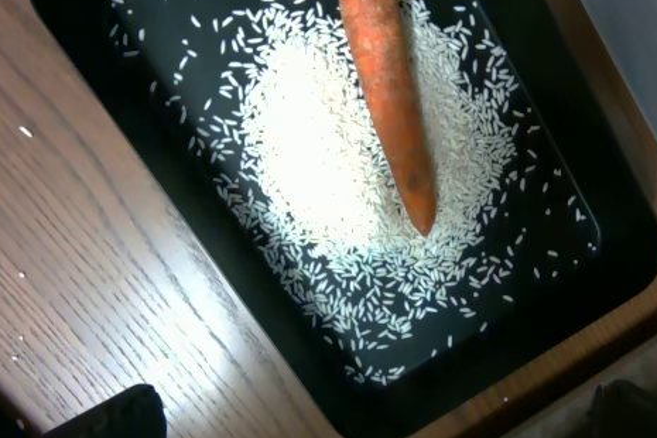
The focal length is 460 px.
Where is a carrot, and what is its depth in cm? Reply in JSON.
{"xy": [370, 13], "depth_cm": 20.4}
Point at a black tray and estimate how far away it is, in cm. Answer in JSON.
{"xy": [377, 413], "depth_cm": 25.2}
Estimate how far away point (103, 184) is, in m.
0.24
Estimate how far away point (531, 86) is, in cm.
23.7
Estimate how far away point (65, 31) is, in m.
0.20
